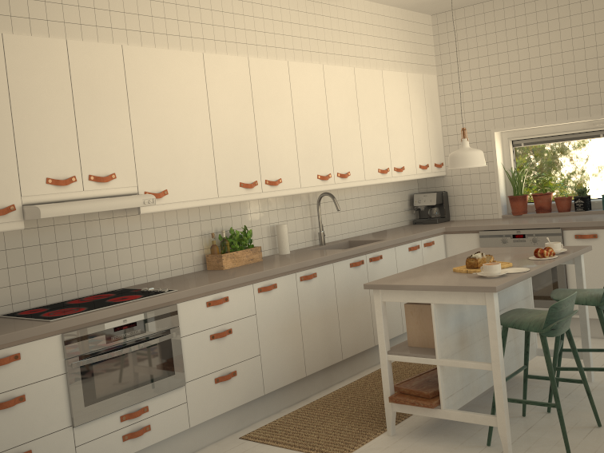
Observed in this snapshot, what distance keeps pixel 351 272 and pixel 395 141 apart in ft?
4.82

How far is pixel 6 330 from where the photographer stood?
328 cm

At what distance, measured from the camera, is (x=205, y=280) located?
425cm

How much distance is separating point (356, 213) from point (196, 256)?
185 cm

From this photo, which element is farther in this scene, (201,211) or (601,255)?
(601,255)

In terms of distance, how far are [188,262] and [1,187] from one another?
151cm

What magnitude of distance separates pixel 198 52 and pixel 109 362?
77.3 inches

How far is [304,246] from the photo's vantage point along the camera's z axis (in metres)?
5.63

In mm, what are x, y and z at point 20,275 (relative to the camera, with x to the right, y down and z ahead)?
(-1501, 258, 3863)

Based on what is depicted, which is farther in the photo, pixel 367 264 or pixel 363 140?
pixel 363 140

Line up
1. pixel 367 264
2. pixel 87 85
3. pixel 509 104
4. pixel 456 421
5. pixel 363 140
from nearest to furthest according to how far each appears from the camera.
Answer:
pixel 87 85 → pixel 456 421 → pixel 367 264 → pixel 363 140 → pixel 509 104

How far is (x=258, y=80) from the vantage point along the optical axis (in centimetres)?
481

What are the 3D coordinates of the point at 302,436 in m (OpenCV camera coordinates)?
(0.00, 1.20, 4.09)

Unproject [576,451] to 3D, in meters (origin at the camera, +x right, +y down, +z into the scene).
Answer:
(1.36, 1.11, 3.49)

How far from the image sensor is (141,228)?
14.6ft

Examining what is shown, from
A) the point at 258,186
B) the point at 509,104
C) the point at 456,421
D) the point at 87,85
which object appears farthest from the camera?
the point at 509,104

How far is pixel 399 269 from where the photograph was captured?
18.5ft

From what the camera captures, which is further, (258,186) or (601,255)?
(601,255)

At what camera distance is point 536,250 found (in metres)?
4.15

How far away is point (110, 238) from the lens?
429 cm

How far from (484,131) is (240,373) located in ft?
11.3

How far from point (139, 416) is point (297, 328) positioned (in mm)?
1289

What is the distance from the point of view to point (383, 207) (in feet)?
21.3
